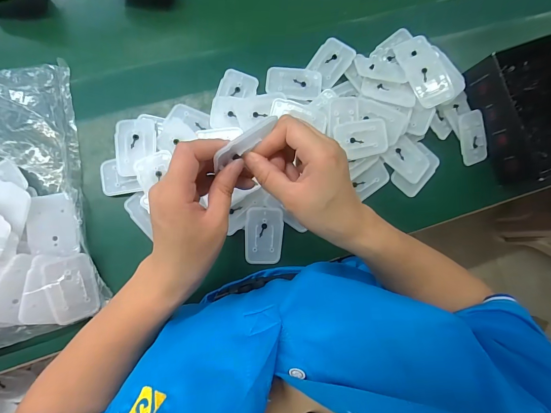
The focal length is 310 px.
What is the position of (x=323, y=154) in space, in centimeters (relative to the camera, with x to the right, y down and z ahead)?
(3.6, -3.9, 23.1)

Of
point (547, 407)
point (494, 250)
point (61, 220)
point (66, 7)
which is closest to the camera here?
point (547, 407)

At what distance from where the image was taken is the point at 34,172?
0.349 metres

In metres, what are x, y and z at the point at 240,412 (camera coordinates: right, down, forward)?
(-0.017, 0.103, 0.155)

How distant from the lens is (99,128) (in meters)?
0.370

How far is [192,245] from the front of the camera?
0.744ft

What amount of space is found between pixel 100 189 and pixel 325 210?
26.8 centimetres

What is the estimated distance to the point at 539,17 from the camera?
47.4 cm

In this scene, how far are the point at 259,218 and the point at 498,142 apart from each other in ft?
1.083

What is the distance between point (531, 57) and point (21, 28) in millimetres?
662

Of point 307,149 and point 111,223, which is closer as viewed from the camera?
point 307,149

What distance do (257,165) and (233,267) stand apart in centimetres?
18.3

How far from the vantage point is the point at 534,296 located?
1.209 metres

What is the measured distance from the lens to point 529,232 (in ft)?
3.610

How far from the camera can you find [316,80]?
39.3 centimetres

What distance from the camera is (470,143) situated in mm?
411

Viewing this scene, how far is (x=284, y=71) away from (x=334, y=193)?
0.227 m

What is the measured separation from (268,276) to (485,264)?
4.017ft

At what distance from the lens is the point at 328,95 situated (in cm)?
38.3

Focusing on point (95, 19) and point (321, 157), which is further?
point (95, 19)

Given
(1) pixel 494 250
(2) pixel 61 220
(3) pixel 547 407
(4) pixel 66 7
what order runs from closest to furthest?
(3) pixel 547 407, (2) pixel 61 220, (4) pixel 66 7, (1) pixel 494 250

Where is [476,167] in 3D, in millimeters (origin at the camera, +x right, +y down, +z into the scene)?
(279, -54, 428)

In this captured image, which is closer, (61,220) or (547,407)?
(547,407)
